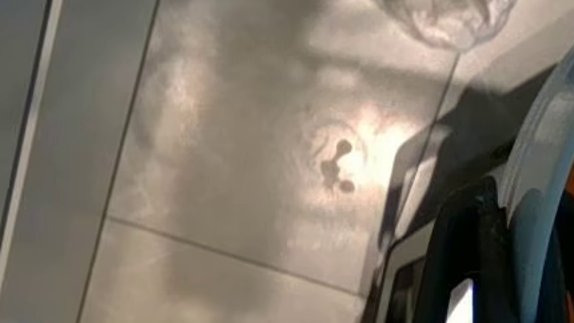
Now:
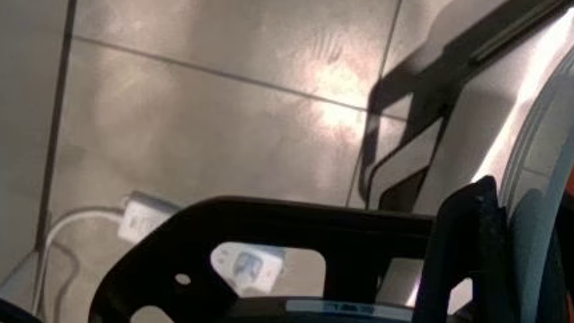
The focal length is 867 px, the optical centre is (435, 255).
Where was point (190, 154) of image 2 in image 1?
[203, 322]
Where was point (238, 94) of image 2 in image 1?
[250, 274]
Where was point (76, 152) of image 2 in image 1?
[100, 314]
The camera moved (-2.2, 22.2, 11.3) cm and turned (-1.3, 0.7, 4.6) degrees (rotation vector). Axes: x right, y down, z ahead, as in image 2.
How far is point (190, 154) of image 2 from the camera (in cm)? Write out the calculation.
Match in image 1: (203, 322)
Lens distortion: small
With the camera's turn undone = (203, 322) rotated by (1.3, -0.7, -4.6) degrees = (197, 321)
Disparity in y = 321 − 154 = 167 px
Pixels from centre = 321 − 255 = 66 px
Depth = (focal length × move down − pixels from centre × move ahead) ÷ disparity = (867 × 22.2 − 66 × 11.3) ÷ 167 = (19247.4 − 745.8) ÷ 167 = 18501.6 ÷ 167 = 110.8 cm
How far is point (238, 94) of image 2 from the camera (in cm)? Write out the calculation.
Match in image 1: (250, 274)
Lens distortion: small
With the camera's turn undone = (250, 274) rotated by (1.3, -0.7, -4.6) degrees = (240, 270)
Disparity in y = 270 − 94 = 176 px
Pixels from centre = 270 − 255 = 15 px
Depth = (focal length × move down − pixels from centre × move ahead) ÷ disparity = (867 × 22.2 − 15 × 11.3) ÷ 176 = (19247.4 − 169.5) ÷ 176 = 19077.9 ÷ 176 = 108.4 cm
